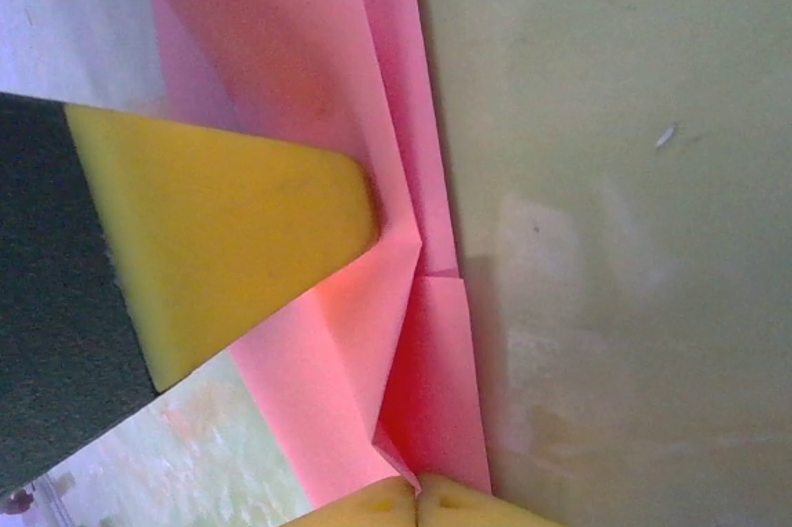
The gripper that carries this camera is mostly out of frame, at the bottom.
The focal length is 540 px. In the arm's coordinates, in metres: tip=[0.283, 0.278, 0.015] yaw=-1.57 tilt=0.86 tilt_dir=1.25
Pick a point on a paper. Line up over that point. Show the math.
Paper: at (439, 375)
Where the gripper would land: (433, 493)
Gap right in the picture ~ 0.004 m
Gap up in the picture ~ 0.024 m
Picture right, in the arm's axes = (cos(yaw), sin(yaw)) = (cos(-1.57), sin(-1.57)) = (0.001, -1.000)
Picture up, in the arm's axes = (-sin(yaw), cos(yaw)) = (1.000, 0.001)
Move = gap right * picture right + gap up * picture up = 0.004 * (0.001, -1.000) + 0.024 * (1.000, 0.001) = (0.024, -0.004) m
Target = tip + move = (0.283, 0.278) + (0.024, -0.004) = (0.307, 0.274) m
Distance to move = sqrt(0.024**2 + (-0.004)**2) = 0.024 m
Lined up to begin with (within 0.02 m)? 0.024 >= 0.02, so no
